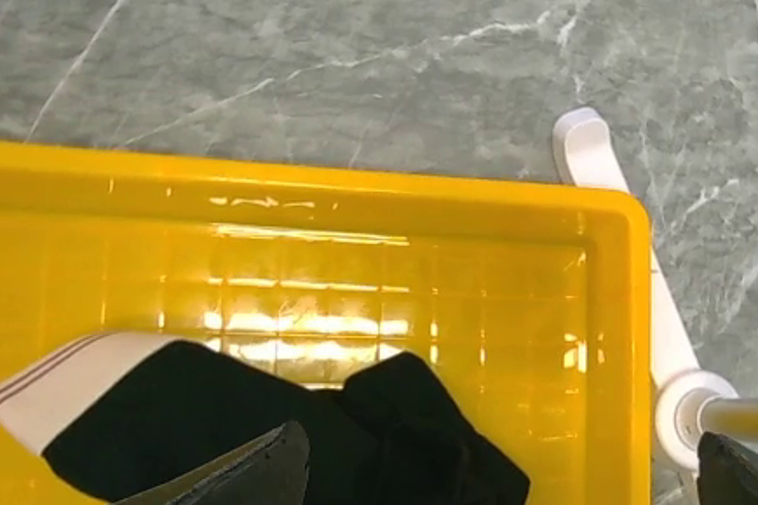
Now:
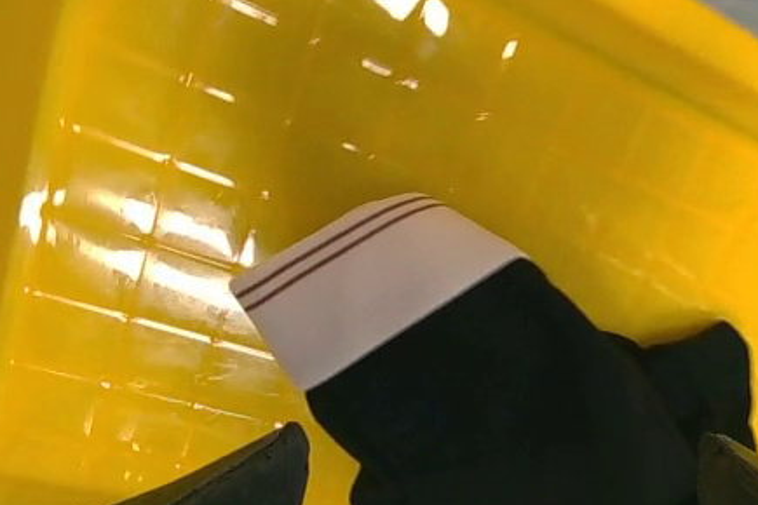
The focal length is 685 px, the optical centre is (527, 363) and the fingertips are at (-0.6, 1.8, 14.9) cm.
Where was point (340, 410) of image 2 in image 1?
[73, 466]
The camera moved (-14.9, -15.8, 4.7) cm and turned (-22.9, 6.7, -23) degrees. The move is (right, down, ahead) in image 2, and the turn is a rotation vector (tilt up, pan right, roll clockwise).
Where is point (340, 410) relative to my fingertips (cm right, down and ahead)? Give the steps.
Match in image 1: (73, 466)
Lens distortion: small
Without the rotation = (73, 466) rotated by (22.9, -6.7, 23) degrees = (-41, -51)
Parallax in y = -51 - 410 = -461 px
Pixels from centre = -51 - 363 = -414 px
Depth = (focal length * move down - pixels from centre * move ahead) / parallax = (685 * (-15.8) - (-414) * 4.7) / (-461) = (-10823 - (-1945.8)) / (-461) = -8877.2 / (-461) = 19.3 cm
Right of the camera = (x - centre x) * depth / focal length = (340 - 527) * 19.3 / 685 = -5.3 cm
Down from the camera = (y - centre y) * depth / focal length = (410 - 363) * 19.3 / 685 = 1.3 cm
Offset = (right, down, depth) - fingertips = (-5.3, 1.3, 19.3) - (-0.6, 1.8, 14.9) = (-4.7, -0.5, 4.4) cm
Is that point where the fingertips would close? no
